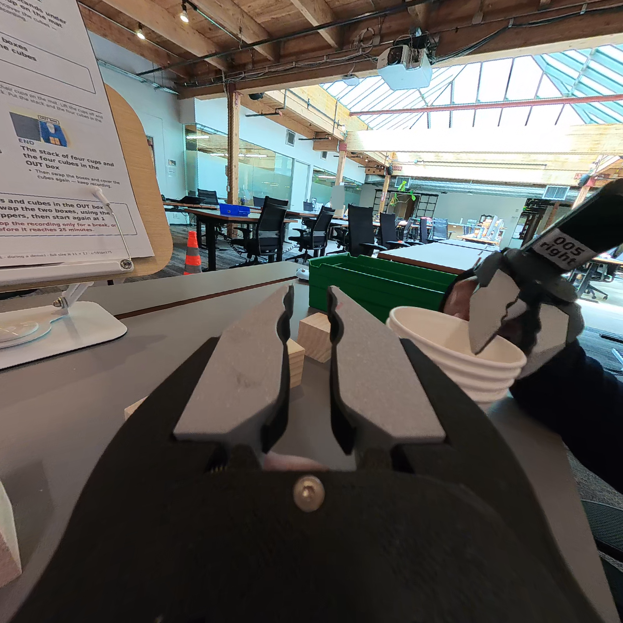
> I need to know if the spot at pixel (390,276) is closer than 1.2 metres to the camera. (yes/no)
yes
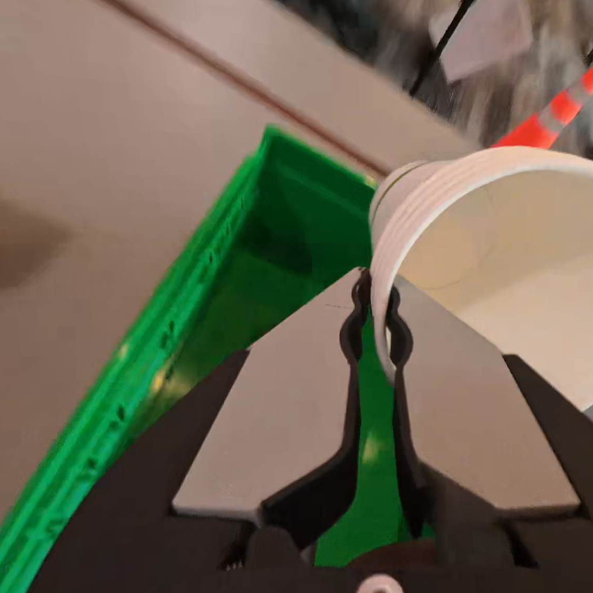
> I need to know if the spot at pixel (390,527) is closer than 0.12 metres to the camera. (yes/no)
no
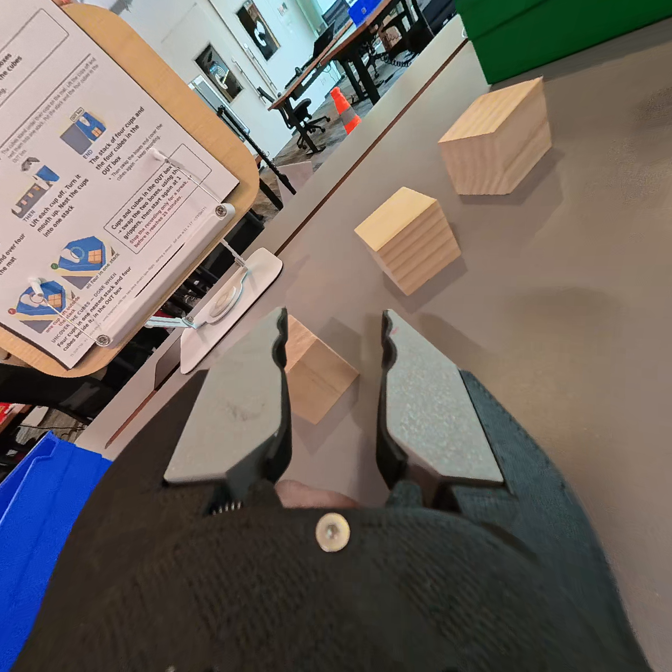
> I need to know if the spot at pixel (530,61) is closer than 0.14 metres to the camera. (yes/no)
no
